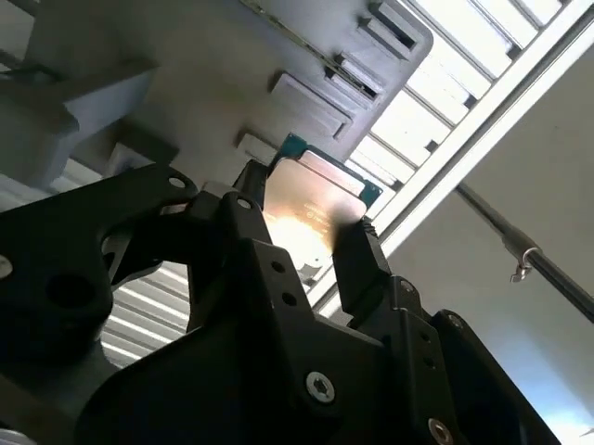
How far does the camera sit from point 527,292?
1481mm

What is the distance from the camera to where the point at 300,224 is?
0.142m

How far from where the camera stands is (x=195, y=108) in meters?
0.255

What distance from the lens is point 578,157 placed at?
1.188 meters

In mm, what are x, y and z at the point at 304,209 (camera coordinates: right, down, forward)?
(3, -5, 139)

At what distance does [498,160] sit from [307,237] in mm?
1240

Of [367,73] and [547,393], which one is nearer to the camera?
[367,73]

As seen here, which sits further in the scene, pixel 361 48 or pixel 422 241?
pixel 422 241

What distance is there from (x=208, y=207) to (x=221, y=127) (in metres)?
0.169

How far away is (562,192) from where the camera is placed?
1253mm

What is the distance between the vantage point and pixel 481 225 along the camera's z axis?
130.6 cm

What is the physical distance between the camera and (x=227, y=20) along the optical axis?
0.230 meters

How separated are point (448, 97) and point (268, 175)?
190 mm

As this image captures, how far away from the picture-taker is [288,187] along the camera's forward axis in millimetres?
136

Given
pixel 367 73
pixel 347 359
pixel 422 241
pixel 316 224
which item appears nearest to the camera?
pixel 347 359

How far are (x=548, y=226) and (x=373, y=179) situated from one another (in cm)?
133.6

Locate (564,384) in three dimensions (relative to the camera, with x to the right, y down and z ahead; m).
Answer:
(1.326, 0.803, 1.794)

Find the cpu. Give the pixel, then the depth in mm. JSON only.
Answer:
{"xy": [314, 197], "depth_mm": 138}
